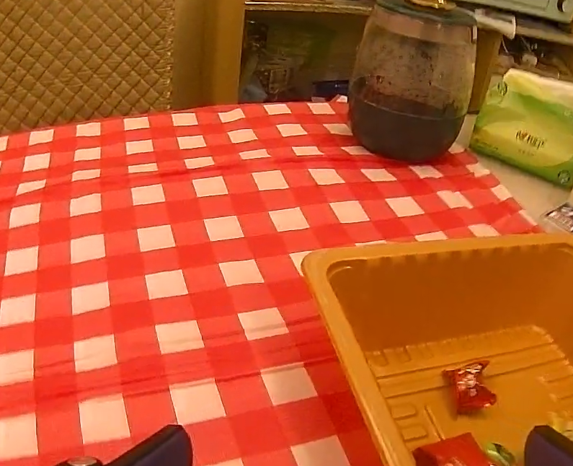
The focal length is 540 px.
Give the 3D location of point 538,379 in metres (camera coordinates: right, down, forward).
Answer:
(0.167, 0.095, 0.321)

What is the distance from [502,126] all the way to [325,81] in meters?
0.91

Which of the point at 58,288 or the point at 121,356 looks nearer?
the point at 121,356

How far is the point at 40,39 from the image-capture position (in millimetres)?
990

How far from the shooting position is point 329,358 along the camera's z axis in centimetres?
32.5

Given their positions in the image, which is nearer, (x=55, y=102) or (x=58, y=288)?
(x=58, y=288)

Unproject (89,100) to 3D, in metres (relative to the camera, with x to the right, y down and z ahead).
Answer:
(-0.431, -0.292, 1.093)

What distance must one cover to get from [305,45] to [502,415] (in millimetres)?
1252

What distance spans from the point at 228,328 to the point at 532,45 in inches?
48.54

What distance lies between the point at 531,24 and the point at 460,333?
1122 millimetres

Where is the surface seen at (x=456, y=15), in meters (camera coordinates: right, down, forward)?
(0.161, -0.221, 0.488)

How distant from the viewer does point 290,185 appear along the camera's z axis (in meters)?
0.49

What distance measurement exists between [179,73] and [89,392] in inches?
45.84

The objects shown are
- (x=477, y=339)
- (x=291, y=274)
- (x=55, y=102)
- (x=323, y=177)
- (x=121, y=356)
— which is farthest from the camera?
(x=55, y=102)

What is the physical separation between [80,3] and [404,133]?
810 millimetres

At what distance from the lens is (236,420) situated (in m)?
0.28

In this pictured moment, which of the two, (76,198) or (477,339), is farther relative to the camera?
(76,198)

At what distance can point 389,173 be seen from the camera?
52.6 centimetres

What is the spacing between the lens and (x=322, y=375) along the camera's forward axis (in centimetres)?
31.5

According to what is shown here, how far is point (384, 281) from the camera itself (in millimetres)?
314

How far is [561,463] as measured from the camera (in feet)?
0.34

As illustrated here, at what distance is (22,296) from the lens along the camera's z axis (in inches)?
13.86

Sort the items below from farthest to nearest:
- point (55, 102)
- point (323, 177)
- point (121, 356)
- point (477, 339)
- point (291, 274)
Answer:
point (55, 102) → point (323, 177) → point (291, 274) → point (477, 339) → point (121, 356)
